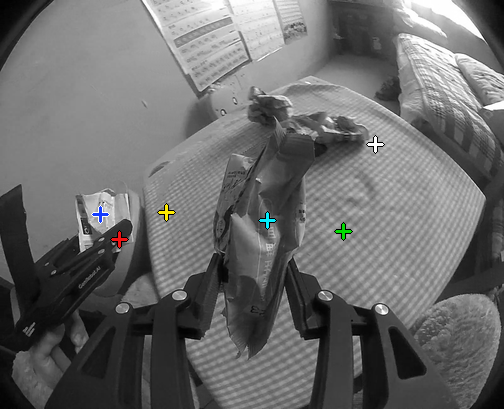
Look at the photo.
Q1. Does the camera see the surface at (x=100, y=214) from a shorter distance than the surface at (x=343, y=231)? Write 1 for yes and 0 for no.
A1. 1

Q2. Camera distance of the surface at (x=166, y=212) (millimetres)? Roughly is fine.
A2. 326 millimetres.

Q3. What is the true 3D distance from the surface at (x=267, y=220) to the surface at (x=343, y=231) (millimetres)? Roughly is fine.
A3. 163 millimetres.

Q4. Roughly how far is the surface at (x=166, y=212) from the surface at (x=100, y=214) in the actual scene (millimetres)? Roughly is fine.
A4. 159 millimetres.

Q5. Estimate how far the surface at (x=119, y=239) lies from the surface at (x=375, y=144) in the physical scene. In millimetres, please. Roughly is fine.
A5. 393 millimetres.

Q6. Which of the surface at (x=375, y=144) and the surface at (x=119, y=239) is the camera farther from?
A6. The surface at (x=375, y=144).

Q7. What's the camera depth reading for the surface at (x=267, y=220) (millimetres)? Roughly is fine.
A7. 101 millimetres.

